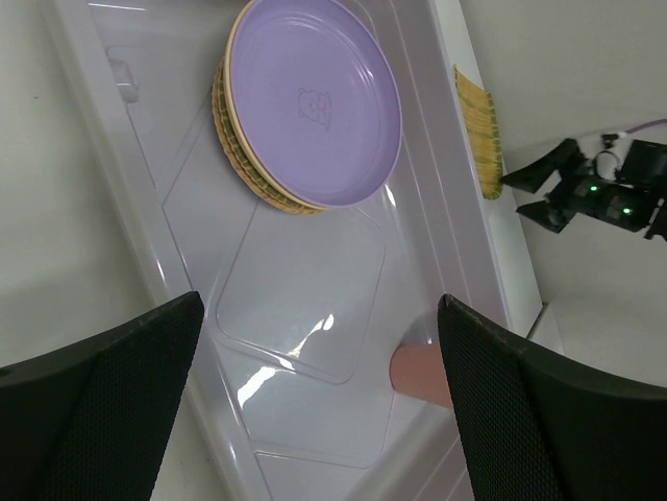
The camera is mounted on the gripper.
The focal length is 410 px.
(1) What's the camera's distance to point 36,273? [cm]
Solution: 26.2 cm
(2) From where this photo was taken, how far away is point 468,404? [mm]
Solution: 112 mm
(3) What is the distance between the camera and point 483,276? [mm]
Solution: 508 mm
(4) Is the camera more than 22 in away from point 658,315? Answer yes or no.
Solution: Yes
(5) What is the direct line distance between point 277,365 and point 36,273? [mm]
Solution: 208 mm
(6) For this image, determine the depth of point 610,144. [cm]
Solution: 62.7 cm
